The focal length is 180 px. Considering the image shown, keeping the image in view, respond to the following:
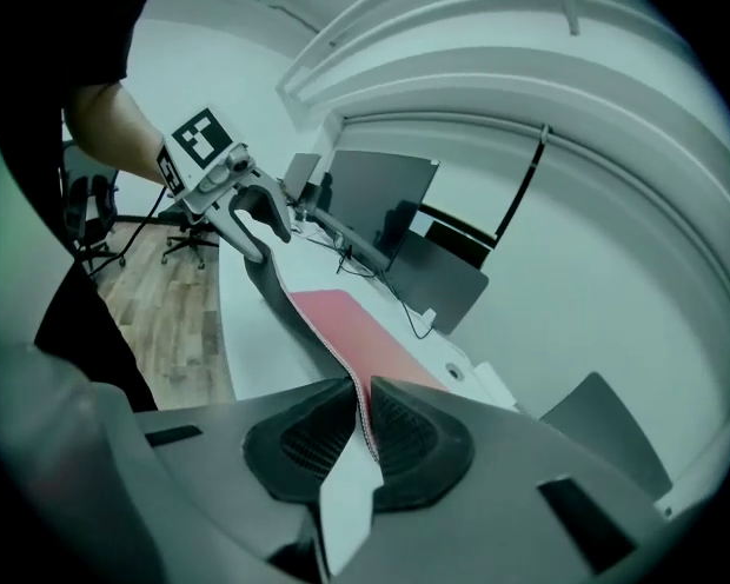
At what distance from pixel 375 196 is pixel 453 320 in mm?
510

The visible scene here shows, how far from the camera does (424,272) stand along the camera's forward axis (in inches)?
24.26

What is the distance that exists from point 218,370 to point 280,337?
0.877 m

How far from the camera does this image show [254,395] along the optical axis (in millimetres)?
201

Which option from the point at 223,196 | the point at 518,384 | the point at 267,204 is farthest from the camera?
the point at 518,384

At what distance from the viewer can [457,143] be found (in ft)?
2.428

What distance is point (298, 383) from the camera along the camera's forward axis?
0.811ft

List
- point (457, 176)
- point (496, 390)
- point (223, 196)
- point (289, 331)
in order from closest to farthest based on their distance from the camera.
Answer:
point (223, 196) < point (289, 331) < point (496, 390) < point (457, 176)

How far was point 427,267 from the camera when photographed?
0.606 m

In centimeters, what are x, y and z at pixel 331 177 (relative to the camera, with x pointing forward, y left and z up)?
(78.3, 16.6, 57.1)

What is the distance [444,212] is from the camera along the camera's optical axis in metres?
0.838

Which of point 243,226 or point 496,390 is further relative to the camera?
point 496,390

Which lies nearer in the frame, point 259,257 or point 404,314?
point 259,257

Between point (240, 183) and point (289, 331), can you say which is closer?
point (240, 183)

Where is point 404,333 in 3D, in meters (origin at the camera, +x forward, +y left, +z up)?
(0.511, -0.117, -0.124)

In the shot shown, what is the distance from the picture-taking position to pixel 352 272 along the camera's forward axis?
718 mm

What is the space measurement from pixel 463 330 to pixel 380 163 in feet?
2.608

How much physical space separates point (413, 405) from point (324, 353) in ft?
0.894

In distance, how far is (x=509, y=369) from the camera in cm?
60.5

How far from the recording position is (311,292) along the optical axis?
47.8 cm

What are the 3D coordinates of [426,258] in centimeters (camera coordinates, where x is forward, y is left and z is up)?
(60.6, -22.0, 11.9)

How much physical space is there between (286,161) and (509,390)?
9.709 feet

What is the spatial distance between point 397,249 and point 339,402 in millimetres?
502
